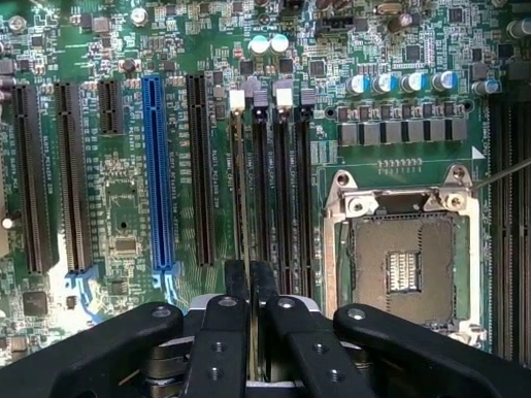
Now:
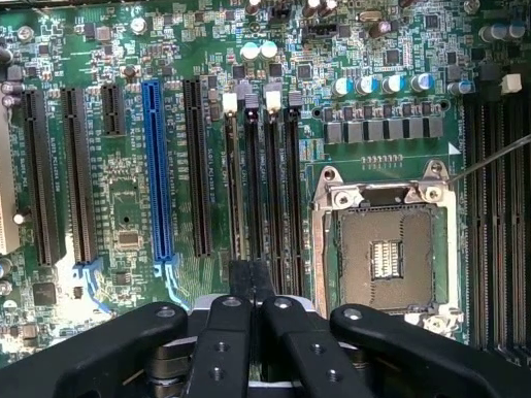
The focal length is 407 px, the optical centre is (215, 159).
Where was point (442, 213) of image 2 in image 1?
[464, 223]
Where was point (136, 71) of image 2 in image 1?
[136, 66]
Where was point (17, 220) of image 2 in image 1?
[5, 224]
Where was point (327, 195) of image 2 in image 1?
[340, 201]
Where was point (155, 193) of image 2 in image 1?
[154, 197]
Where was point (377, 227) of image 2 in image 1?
[394, 236]
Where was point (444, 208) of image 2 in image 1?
[467, 217]
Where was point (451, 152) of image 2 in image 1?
[474, 156]
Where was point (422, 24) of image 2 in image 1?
[445, 18]
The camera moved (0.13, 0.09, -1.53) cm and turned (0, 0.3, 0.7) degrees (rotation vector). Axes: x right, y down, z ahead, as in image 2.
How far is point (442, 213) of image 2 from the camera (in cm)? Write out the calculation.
Match in image 1: (464, 223)
Lens distortion: small
Corrected for the turn = (464, 223) rotated by (0, -0.3, -0.7) degrees = (462, 220)
Parallax in x = 462 - 442 = 20 px
Pixels from centre = 462 - 215 = 247 px
Depth = (focal length * move right - pixels from centre * move ahead) / parallax = (407 * 0.13 - 247 * (-1.53)) / 20 = (52.91 - (-377.91)) / 20 = 430.82 / 20 = 21.5 cm
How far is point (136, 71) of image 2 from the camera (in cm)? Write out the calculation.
Match in image 1: (136, 66)
Lens distortion: small
Corrected for the turn = (136, 66) rotated by (0, -0.3, -0.7) degrees = (133, 67)
Parallax in y = 67 - 71 = -4 px, too small to triangulate
Depth by eye ≈ 21.0 cm
